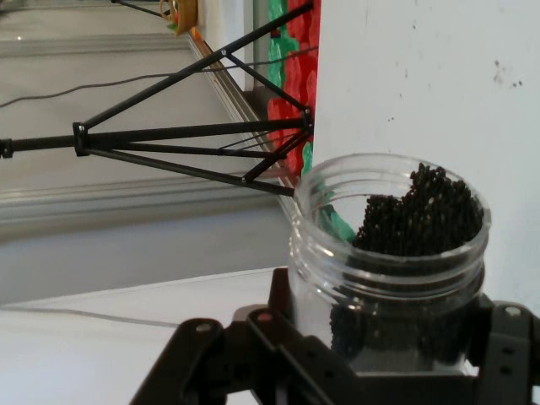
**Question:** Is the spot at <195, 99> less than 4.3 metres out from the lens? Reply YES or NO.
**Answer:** YES

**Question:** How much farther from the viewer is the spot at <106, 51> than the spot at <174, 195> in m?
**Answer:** 1.74

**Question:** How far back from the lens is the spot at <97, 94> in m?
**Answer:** 2.18

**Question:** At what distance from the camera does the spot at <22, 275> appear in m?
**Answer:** 1.00

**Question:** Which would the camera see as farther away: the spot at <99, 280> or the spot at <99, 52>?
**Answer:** spot at <99, 52>

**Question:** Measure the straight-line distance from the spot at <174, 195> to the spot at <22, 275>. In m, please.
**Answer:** 0.36

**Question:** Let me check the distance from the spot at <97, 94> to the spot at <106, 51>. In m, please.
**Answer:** 0.87

